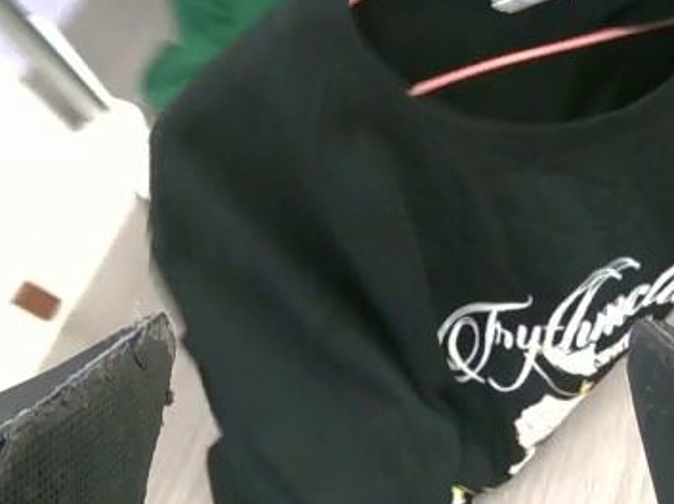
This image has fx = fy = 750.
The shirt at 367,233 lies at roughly 355 millimeters from the camera.
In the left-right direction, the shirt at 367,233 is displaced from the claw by 23 millimeters to the left.
